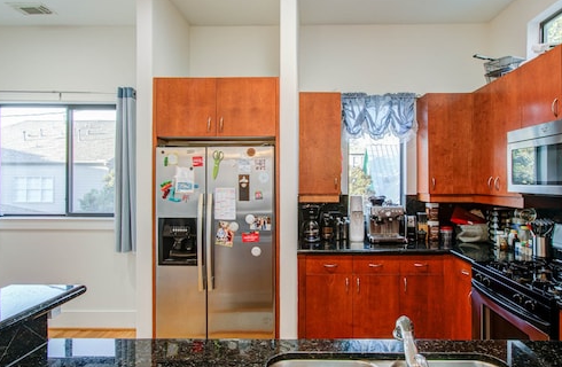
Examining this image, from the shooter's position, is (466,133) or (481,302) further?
(466,133)

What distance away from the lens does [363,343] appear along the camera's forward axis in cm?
117

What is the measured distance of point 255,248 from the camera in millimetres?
2712

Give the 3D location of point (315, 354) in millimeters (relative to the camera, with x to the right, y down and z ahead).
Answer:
(109, 527, 1090)

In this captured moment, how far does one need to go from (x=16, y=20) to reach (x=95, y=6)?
0.98 meters

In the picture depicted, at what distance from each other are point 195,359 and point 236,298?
167 cm

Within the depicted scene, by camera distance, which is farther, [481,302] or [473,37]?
[473,37]

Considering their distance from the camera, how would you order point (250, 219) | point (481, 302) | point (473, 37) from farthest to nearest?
point (473, 37), point (250, 219), point (481, 302)

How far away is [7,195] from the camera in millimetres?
3835

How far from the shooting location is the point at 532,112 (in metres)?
2.17

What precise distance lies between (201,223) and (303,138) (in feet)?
3.75

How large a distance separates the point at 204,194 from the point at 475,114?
239 cm

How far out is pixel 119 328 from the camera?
12.0 feet

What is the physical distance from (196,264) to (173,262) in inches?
7.3

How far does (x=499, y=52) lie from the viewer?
3220 mm

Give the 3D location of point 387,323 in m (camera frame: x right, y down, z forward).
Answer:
(0.84, 1.10, 2.75)

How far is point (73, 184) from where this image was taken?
12.4ft

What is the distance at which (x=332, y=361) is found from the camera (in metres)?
1.08

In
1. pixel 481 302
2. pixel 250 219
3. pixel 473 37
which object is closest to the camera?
pixel 481 302

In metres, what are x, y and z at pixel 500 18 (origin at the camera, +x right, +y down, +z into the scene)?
(2.06, -1.54, 3.18)

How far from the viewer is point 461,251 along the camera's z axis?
264cm

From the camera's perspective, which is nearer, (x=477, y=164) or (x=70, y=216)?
(x=477, y=164)

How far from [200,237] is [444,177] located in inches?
83.6
